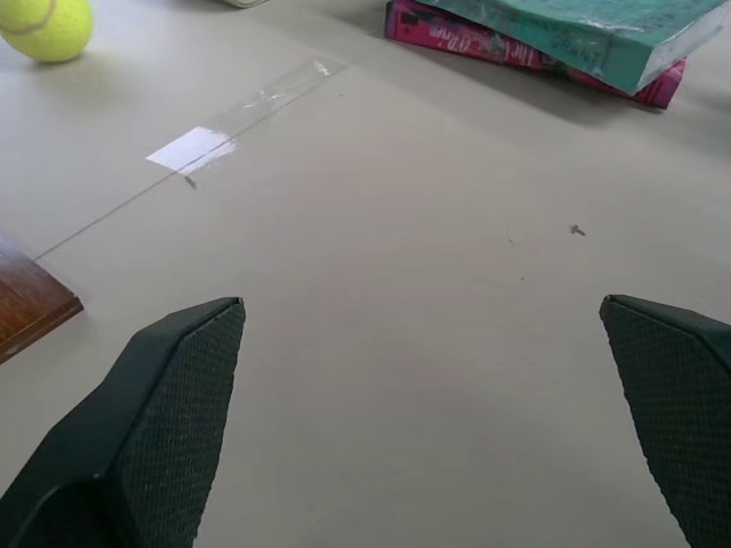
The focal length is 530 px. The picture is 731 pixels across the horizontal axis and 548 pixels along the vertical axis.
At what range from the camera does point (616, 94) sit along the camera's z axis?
38.1 centimetres

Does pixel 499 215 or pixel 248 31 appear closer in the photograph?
pixel 499 215

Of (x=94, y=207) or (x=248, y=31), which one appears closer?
(x=94, y=207)

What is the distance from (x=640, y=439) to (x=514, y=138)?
27.6 cm

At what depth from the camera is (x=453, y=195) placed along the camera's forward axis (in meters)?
0.29

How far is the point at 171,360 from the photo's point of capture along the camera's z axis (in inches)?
2.80

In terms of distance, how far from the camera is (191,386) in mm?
76

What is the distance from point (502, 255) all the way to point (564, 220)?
1.88 inches

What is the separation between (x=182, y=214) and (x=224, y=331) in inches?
7.94

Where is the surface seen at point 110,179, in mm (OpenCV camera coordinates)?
(-144, -54, 296)

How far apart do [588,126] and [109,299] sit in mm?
310

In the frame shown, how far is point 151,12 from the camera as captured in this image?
472 millimetres

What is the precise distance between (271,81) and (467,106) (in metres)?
0.14

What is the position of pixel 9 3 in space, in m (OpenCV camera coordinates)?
(-0.241, -0.184, 0.353)

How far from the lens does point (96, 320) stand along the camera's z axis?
227 millimetres

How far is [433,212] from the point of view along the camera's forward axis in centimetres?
27.8

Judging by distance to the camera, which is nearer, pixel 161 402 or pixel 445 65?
pixel 161 402

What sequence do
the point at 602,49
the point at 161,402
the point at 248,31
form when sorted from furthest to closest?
the point at 248,31 > the point at 602,49 > the point at 161,402

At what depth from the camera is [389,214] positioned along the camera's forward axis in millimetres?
278

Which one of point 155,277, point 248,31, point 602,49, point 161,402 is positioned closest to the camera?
point 161,402

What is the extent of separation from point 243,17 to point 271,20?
2.5cm

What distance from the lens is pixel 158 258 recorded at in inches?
10.00

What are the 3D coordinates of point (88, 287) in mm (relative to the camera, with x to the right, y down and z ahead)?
(-127, 6, 240)
